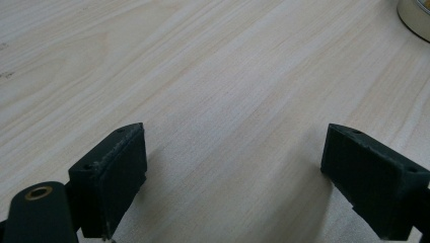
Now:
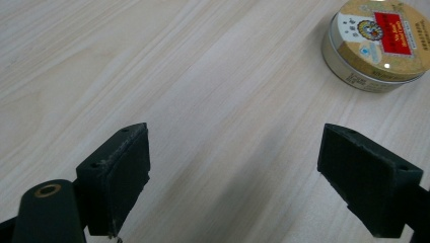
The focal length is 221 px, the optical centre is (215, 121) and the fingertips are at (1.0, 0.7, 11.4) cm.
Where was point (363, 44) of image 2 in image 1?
out of view
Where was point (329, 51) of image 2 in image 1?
[408, 9]
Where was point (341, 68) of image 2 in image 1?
[428, 24]
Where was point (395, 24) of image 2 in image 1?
out of view
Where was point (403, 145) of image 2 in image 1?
out of view
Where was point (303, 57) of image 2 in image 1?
[378, 18]
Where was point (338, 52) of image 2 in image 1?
[424, 6]
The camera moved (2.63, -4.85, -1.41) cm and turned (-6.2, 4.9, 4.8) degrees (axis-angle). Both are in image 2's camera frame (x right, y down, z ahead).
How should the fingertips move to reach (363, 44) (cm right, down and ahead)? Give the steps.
Same point in image 1: out of view, so can't triangulate
Depth ~ 14.3 cm
Right of the camera ~ 9.7 cm
Down from the camera ~ -5.1 cm
From the fingertips = (right, down, depth) - fingertips = (9.7, -5.1, 14.3) - (1.0, 0.7, 11.4) = (8.7, -5.8, 2.9) cm
Between the fingers? no
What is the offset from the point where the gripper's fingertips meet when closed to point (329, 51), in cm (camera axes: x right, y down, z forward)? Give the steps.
Same point in image 1: (408, 9)
Lens distortion: small
Without the rotation = (408, 9) rotated by (6.2, -4.9, -4.8) degrees = (377, -29)
Shift in y = -29 - 51 = -80 px
Pixels from centre = -29 - 121 = -150 px
Depth = (focal length * move down - pixels from centre * move ahead) / shift = (221 * (-4.85) - (-150) * (-1.41)) / (-80) = (-1071.85 - 211.5) / (-80) = -1283.35 / (-80) = 16.0 cm
Right of the camera = (x - centre x) * depth / focal length = (329 - 215) * 16.0 / 221 = 8.3 cm
Down from the camera = (y - centre y) * depth / focal length = (51 - 121) * 16.0 / 221 = -5.1 cm
From the fingertips = (right, down, depth) - fingertips = (8.3, -5.1, 16.0) - (1.0, 0.7, 11.4) = (7.3, -5.8, 4.6) cm
Between the fingers? no
